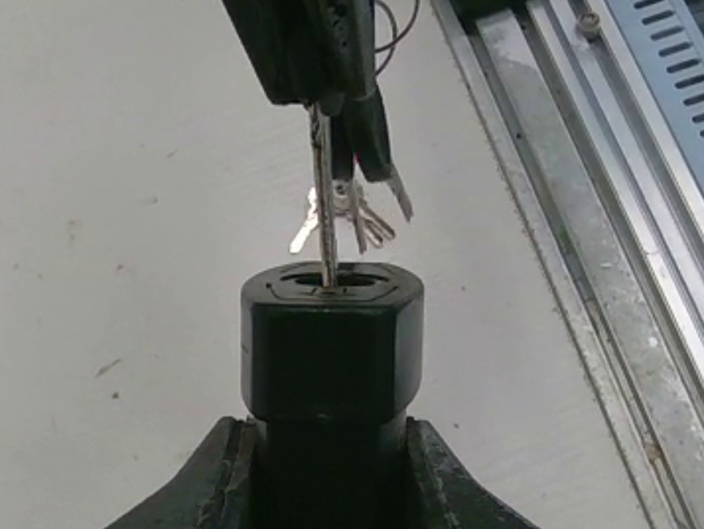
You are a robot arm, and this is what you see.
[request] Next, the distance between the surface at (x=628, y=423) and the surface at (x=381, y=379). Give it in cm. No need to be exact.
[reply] 30
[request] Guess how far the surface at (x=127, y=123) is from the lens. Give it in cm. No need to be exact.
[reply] 46
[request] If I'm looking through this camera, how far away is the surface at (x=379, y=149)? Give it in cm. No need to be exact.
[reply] 16
